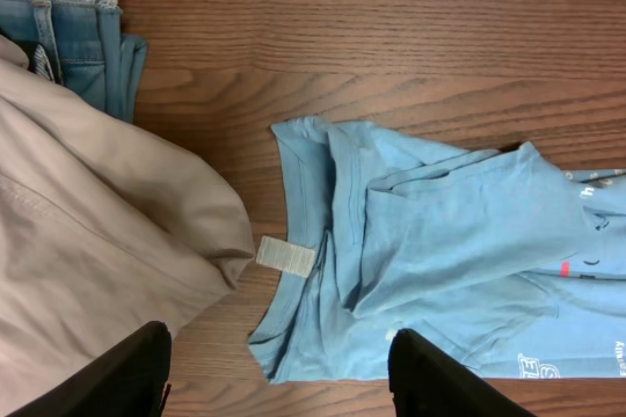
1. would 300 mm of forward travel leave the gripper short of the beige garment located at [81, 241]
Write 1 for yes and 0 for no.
0
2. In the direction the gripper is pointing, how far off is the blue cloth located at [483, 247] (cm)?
20.7 cm
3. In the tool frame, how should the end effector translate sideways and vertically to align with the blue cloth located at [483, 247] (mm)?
175 mm to the right, 100 mm down
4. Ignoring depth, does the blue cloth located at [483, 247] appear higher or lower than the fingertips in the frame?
higher
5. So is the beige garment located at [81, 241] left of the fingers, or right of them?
left
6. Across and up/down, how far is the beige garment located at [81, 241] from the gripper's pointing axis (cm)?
12.2 cm to the left, 4.6 cm down
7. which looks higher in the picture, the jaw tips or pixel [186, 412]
the jaw tips
